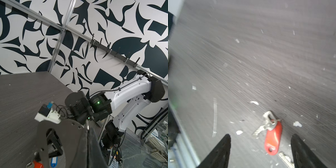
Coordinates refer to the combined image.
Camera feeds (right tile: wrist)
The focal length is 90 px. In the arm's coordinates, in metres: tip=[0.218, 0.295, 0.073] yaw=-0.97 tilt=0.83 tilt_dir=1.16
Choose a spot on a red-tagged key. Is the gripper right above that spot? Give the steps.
Red-tagged key: pixel (273, 138)
Spot straight below the gripper: (278, 128)
Gap right in the picture ≈ -0.007 m
Gap up in the picture ≈ -0.014 m
Picture right, in the arm's axes = (cos(yaw), sin(yaw)) = (cos(-0.97), sin(-0.97)) = (0.565, -0.825)
Picture up, in the arm's axes = (-sin(yaw), cos(yaw)) = (0.825, 0.565)
Move = gap right × picture right + gap up × picture up = -0.007 × (0.565, -0.825) + (-0.014) × (0.825, 0.565) = (-0.016, -0.002) m
New position = tip + move = (0.218, 0.295) + (-0.016, -0.002) = (0.202, 0.293) m
Length of the move = √((-0.016)² + (-0.002)²) = 0.016 m
Lined up (within 0.02 m)? 0.016 < 0.02, so yes
